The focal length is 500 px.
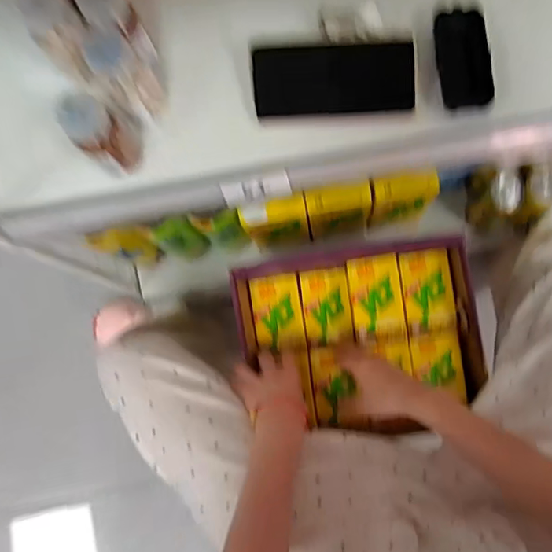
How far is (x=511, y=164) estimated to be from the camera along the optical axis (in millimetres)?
775

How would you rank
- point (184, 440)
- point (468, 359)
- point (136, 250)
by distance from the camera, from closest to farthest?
point (184, 440), point (468, 359), point (136, 250)

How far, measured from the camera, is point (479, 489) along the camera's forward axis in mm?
447

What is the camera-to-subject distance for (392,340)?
0.630 metres

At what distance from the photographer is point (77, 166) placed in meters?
0.574

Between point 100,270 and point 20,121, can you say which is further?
point 100,270

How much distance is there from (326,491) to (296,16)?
0.476 metres

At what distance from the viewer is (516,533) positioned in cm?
39.0

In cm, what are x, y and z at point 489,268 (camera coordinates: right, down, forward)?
(44.3, -1.5, 99.0)

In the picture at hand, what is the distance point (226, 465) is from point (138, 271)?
541 millimetres

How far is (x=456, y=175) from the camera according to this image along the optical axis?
85.3 cm

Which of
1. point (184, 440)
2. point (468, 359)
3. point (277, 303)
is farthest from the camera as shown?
point (277, 303)

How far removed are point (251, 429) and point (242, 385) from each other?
0.068 m

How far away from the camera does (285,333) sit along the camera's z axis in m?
0.688

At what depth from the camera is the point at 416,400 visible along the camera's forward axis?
0.470 metres

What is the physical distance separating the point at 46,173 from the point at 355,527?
460 millimetres

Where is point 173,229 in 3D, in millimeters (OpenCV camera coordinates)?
(-141, -62, 788)

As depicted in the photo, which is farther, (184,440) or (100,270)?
(100,270)

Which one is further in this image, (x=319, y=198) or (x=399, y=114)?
(x=319, y=198)

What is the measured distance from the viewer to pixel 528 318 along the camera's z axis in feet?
2.033

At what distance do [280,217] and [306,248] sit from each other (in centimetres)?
13.9

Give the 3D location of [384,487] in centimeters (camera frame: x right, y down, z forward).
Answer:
(11.0, 21.4, 47.2)

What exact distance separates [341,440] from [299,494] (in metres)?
0.077
